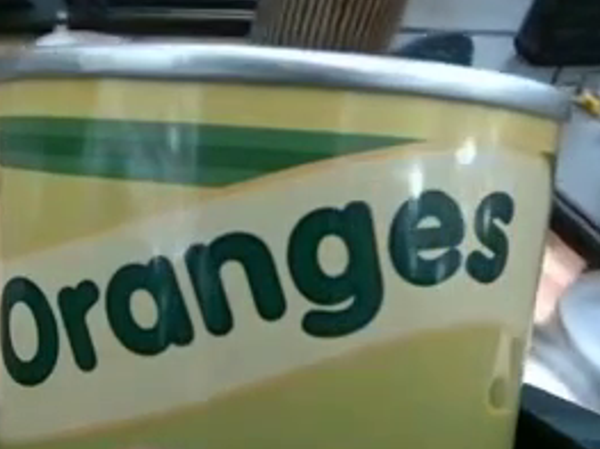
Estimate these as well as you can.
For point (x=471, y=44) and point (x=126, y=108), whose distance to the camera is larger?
point (x=471, y=44)
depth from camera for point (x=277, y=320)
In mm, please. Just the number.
67
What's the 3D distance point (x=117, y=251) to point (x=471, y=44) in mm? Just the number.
750
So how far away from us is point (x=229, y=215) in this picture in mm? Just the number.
66
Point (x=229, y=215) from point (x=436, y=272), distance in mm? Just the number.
20
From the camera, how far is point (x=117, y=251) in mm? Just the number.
67
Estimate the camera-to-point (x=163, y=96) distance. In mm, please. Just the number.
65
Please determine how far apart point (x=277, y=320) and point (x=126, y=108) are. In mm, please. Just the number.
23
